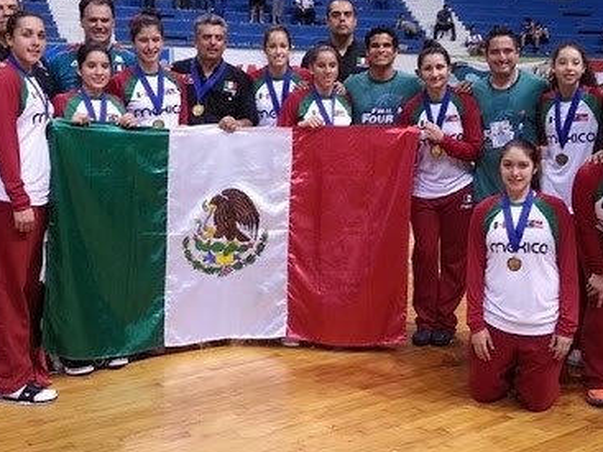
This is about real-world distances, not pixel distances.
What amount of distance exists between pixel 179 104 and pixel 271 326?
1.28 m

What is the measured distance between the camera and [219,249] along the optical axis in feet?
14.9

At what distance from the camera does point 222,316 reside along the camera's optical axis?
15.2 feet

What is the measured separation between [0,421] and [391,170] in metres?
2.20

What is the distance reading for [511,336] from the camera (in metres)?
3.87

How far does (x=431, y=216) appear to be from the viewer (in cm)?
464

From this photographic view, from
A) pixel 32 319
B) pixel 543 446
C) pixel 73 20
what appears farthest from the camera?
pixel 73 20

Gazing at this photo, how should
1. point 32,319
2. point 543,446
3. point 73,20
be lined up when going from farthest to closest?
point 73,20 > point 32,319 > point 543,446

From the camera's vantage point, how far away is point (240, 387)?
13.4 ft

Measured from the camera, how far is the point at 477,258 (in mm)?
3949

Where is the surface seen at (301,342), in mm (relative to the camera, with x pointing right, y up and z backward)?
(1, -623, -4727)

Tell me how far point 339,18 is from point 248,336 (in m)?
1.86

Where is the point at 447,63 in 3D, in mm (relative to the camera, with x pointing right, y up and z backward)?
(764, 849, -4476)

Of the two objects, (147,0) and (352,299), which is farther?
(147,0)

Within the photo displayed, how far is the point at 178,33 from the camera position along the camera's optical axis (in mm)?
15579

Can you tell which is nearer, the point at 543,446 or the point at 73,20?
the point at 543,446

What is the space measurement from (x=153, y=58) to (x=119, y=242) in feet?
3.13

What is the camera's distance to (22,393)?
394cm

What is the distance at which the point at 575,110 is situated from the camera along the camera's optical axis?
13.8ft

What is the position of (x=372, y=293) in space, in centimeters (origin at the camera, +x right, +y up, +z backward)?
(37, -35, -461)

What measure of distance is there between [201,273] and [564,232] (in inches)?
72.1

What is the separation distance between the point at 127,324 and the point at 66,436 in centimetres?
92
